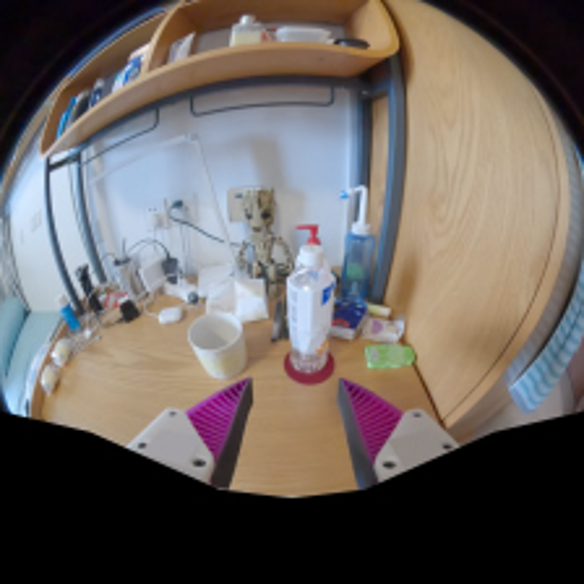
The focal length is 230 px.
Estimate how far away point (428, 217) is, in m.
0.294
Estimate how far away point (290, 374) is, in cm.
35.7
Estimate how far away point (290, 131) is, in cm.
45.5
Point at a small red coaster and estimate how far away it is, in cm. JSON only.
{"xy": [308, 379], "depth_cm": 34.8}
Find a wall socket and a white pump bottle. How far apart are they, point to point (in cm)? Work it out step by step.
Wall socket: at (235, 209), depth ≈ 50.9 cm
White pump bottle: at (308, 306), depth ≈ 28.3 cm
Offset in the image plane ≈ 26.4 cm
Depth offset = 50.9 − 28.3 = 22.6 cm
Straight-line distance = √(offset in the image plane² + depth offset²) = √(26.4² + 22.6²) = 34.8 cm
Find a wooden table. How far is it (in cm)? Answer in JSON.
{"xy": [118, 392], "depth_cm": 29.6}
